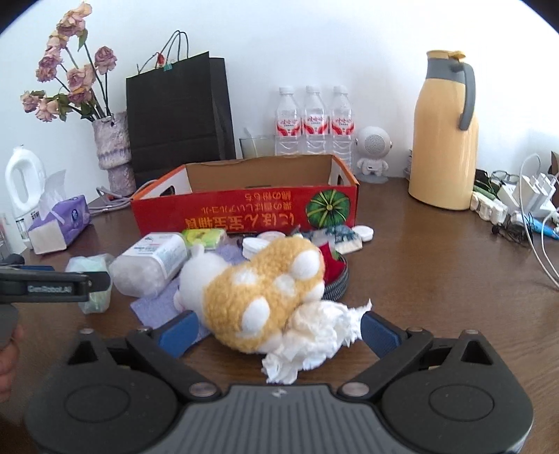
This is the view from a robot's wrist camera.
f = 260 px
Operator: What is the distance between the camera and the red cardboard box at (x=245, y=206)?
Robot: 13.2 inches
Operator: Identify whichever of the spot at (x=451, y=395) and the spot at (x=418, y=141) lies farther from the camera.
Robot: the spot at (x=418, y=141)
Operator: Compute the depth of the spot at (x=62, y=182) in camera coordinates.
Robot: 16.1 inches
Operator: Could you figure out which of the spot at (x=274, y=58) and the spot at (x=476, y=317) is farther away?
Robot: the spot at (x=274, y=58)
